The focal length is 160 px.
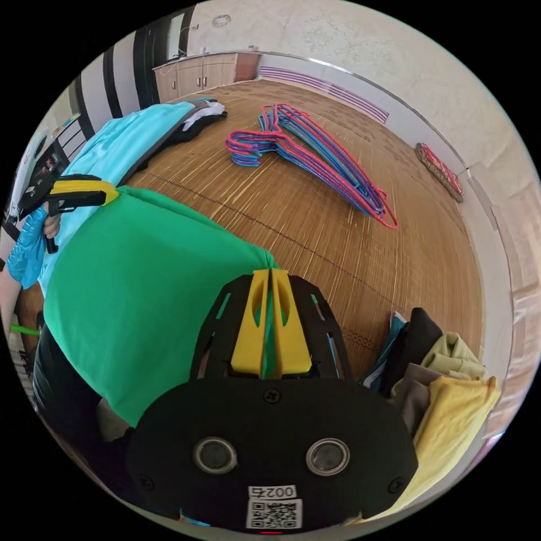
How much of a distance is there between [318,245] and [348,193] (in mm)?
108

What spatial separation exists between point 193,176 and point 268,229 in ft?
0.582

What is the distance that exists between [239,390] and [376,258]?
297 mm

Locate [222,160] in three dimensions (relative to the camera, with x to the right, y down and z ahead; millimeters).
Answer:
(-100, -226, 257)

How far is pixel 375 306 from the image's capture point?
0.727 feet

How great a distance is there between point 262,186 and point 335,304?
22.4 centimetres

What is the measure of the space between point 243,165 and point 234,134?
0.212 ft

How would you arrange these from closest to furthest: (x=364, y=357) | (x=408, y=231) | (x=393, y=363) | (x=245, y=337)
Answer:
(x=245, y=337)
(x=393, y=363)
(x=364, y=357)
(x=408, y=231)

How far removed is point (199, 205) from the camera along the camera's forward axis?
0.215 metres

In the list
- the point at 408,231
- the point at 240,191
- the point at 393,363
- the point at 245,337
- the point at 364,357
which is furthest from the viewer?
the point at 408,231

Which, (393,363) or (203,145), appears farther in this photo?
(203,145)

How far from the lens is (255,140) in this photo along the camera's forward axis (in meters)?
0.230

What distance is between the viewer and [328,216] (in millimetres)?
258

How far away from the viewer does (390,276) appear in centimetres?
24.8

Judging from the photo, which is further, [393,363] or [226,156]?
[226,156]

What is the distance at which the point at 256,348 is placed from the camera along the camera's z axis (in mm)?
66

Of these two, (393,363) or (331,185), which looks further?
(331,185)

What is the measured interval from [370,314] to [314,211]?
19.4 centimetres

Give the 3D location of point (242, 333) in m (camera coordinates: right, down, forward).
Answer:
(-0.015, 0.028, 0.072)

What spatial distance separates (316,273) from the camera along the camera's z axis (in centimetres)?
21.8

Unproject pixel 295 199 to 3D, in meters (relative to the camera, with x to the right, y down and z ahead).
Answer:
(0.039, -0.130, 0.254)

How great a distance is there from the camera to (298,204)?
251 millimetres

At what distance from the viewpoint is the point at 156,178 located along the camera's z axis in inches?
8.59
